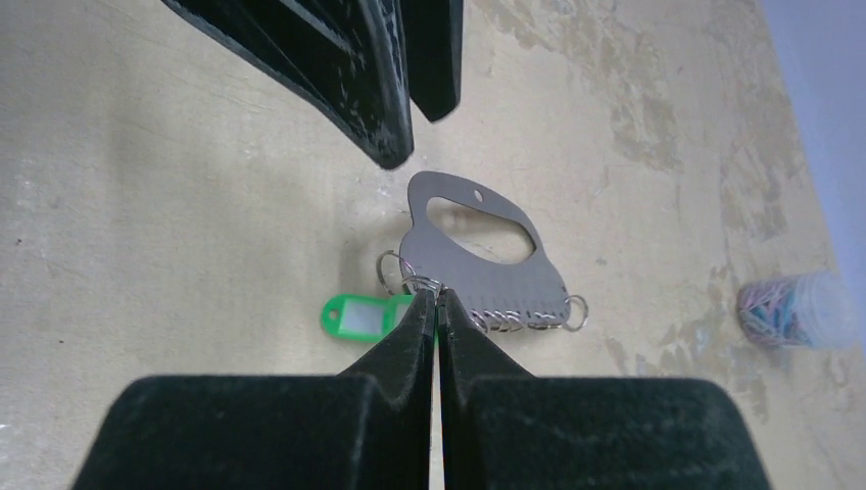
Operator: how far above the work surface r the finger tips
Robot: 3.6 in.
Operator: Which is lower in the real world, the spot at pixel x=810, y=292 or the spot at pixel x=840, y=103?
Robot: The spot at pixel x=840, y=103.
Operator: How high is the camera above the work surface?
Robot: 8.9 in.
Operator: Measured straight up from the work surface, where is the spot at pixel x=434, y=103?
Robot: 4.1 in.
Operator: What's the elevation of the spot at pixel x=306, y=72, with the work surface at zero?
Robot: 4.5 in.
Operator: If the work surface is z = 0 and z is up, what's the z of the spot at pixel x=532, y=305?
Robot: 0.8 in.
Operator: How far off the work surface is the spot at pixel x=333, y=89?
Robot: 4.6 in.
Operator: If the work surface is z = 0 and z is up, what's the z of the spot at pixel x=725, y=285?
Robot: 0.0 in.
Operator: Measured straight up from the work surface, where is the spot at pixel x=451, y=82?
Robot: 4.5 in.
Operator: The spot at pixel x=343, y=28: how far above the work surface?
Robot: 5.3 in.
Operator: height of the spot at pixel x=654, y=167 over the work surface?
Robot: 0.0 in.
